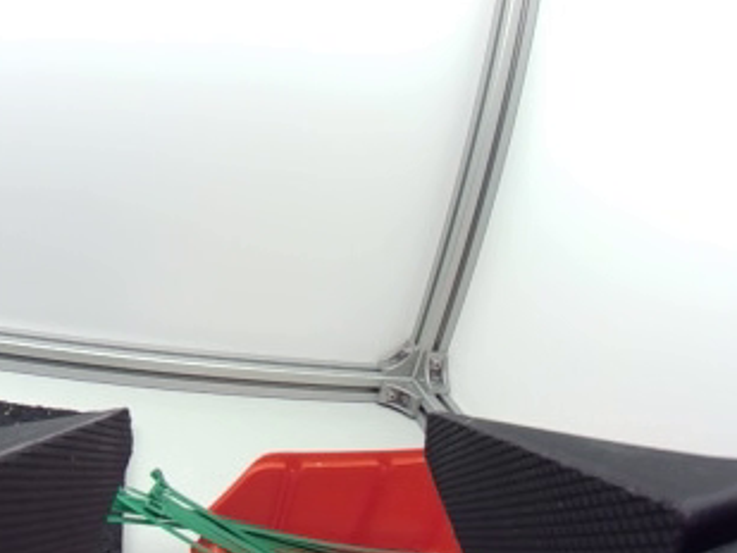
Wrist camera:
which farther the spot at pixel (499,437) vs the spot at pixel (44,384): spot at pixel (44,384)
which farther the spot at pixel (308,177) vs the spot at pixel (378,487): spot at pixel (308,177)
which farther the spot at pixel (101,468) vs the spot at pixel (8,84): spot at pixel (8,84)
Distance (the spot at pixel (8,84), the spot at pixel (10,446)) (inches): 22
